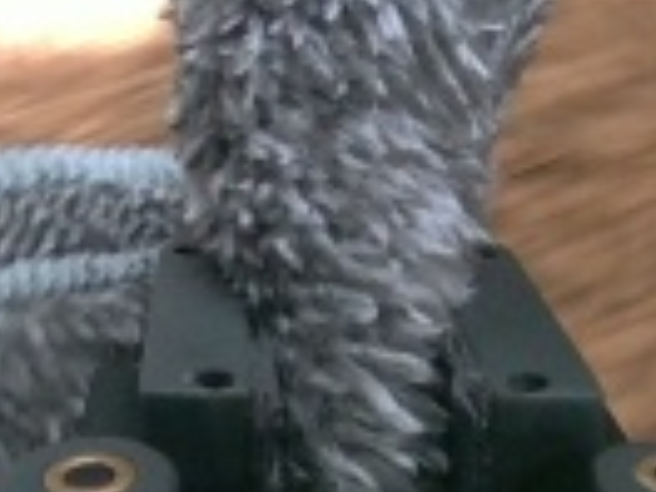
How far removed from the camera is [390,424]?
0.295 feet

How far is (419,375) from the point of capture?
3.63 inches

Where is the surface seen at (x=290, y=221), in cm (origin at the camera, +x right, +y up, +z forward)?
(-0.3, 0.2, 9.6)

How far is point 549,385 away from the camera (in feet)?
0.280

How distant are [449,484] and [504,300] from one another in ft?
0.060

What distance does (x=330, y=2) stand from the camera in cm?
10.1

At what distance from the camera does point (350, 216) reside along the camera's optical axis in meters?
0.097

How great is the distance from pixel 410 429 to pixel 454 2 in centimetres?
4.2

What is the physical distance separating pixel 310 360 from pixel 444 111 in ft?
0.091

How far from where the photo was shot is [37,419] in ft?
0.425

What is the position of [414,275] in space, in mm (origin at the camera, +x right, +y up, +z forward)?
(7, -3, 96)

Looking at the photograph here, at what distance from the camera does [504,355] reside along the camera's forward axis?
0.089m

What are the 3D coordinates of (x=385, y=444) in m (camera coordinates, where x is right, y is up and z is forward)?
(0.005, -0.017, 0.089)

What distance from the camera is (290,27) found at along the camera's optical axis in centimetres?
10.1

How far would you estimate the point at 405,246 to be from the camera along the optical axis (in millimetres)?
97
